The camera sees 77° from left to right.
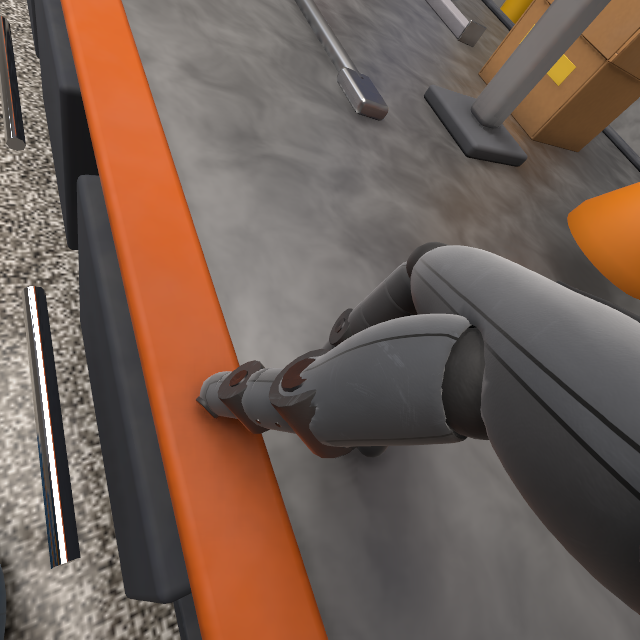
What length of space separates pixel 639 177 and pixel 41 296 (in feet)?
3.392

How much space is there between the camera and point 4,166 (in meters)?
1.144

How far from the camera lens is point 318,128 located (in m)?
0.340

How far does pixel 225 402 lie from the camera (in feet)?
0.439

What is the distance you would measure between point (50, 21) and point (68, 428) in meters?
0.762

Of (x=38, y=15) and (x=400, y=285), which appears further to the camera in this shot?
(x=38, y=15)

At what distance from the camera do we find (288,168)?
29.1cm

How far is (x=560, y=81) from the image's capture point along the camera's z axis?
557 mm

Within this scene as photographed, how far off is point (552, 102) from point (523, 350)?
2.167 feet

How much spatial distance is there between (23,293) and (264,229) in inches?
12.16

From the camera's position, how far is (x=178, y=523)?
14.1 cm

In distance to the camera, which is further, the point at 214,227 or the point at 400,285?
the point at 214,227

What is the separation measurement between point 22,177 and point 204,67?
115.8cm

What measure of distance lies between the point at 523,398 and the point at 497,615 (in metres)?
0.177

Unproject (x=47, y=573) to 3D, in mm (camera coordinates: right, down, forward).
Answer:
(-511, 476, 749)

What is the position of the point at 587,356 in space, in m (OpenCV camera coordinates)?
(0.042, 0.006, 0.062)

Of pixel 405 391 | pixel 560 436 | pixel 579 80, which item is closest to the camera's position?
pixel 560 436

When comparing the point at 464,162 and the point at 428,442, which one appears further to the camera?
the point at 464,162

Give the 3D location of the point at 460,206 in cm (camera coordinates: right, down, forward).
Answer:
(13.5, -10.9, 38.2)

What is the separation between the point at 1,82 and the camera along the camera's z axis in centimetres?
52.5

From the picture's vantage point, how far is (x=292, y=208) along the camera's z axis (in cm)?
27.0

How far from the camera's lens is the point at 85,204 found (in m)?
0.355

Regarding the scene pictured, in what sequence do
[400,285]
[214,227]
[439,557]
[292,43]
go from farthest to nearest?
[292,43]
[214,227]
[439,557]
[400,285]
